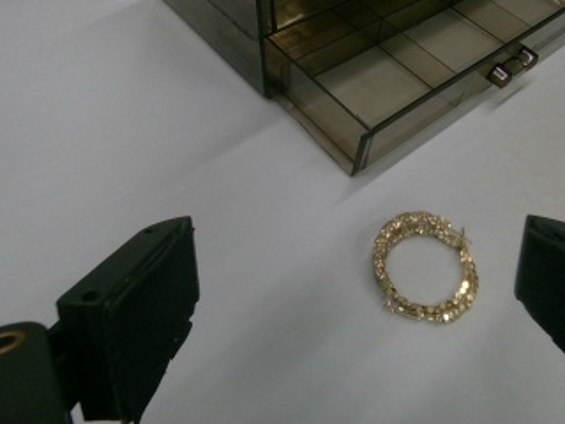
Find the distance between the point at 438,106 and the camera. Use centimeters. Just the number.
19.1
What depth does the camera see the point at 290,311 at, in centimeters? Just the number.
15.4
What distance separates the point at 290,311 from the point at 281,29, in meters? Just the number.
0.132
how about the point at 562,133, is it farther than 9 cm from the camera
yes
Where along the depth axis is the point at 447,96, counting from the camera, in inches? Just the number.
7.3
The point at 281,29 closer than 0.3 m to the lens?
yes
